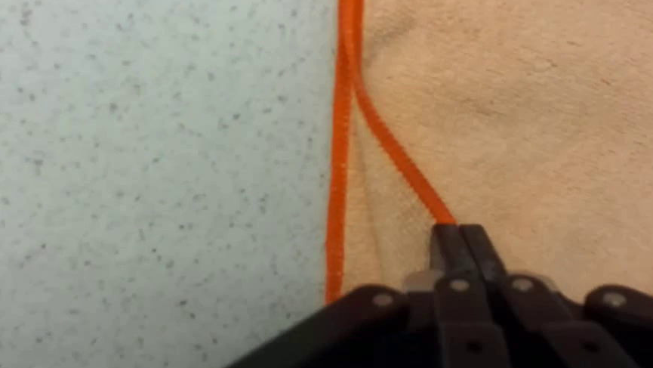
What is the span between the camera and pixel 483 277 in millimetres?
132

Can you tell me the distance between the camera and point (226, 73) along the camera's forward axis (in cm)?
17.0

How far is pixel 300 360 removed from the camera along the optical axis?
0.328 ft

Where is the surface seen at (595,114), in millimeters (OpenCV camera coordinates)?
(91, -24, 184)

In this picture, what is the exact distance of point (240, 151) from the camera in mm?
173

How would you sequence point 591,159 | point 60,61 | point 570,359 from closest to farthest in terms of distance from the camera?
point 570,359 → point 60,61 → point 591,159

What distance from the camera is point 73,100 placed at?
166 mm

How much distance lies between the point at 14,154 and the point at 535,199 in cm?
16.4

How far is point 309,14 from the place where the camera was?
0.560 ft

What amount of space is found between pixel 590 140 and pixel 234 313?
0.13m

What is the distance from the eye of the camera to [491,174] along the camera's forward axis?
182mm

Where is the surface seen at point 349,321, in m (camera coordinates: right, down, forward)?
(0.005, 0.028, 0.112)

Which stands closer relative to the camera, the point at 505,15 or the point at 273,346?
the point at 273,346

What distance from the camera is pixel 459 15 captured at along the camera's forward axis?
0.577ft

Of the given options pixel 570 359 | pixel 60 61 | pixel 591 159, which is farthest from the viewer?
pixel 591 159

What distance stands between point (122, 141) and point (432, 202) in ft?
0.32

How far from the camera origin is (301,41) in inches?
6.75

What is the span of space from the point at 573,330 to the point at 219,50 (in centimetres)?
12.4

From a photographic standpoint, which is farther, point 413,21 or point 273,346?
point 413,21

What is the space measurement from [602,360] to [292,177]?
0.11m

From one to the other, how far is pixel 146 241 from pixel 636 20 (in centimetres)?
17.5

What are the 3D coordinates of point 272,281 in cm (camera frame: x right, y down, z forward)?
(-1.7, 3.1, 17.9)

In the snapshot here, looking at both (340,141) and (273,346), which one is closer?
(273,346)
